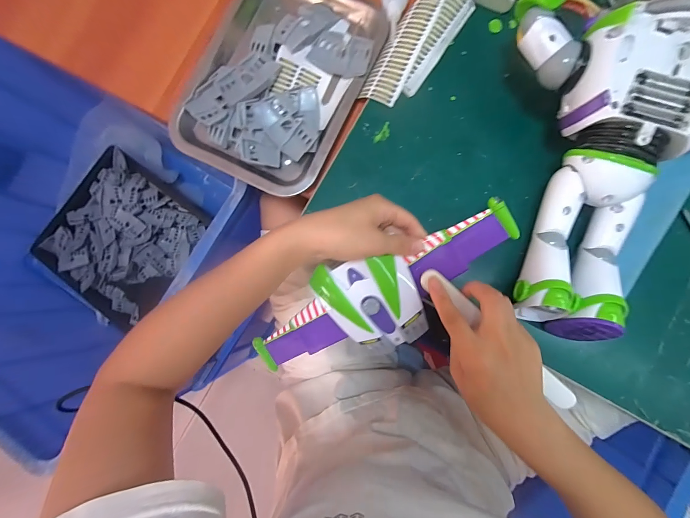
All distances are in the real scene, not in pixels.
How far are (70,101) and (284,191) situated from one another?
2.365 feet

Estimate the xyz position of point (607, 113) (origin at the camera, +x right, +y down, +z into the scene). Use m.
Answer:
(0.214, -0.118, 0.250)

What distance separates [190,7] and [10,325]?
667mm

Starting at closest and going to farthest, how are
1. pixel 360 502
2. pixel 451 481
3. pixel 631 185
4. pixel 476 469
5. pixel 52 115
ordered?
pixel 360 502 → pixel 631 185 → pixel 451 481 → pixel 476 469 → pixel 52 115

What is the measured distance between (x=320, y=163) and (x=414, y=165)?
104 mm

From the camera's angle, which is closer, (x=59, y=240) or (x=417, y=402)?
(x=417, y=402)

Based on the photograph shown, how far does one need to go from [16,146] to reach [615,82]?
100.0 centimetres

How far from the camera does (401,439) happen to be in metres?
0.342

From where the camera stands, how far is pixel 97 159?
2.412 feet

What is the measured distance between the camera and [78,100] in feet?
2.405

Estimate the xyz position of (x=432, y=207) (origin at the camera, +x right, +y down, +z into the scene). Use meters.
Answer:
(0.094, -0.055, 0.330)

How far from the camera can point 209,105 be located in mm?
362

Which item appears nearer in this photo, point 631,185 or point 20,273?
point 631,185

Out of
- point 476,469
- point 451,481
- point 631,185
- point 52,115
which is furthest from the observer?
point 52,115

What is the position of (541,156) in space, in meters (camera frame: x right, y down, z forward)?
(0.205, -0.106, 0.319)

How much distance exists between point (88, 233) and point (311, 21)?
67.6 centimetres

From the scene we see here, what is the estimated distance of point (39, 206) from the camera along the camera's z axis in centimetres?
74.7

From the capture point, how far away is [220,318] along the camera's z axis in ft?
0.793

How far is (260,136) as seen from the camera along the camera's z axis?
358 mm

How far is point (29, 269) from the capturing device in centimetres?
74.7

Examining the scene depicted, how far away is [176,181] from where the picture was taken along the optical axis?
75.4 cm

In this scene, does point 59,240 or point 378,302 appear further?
point 59,240

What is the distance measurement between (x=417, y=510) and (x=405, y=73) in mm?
398
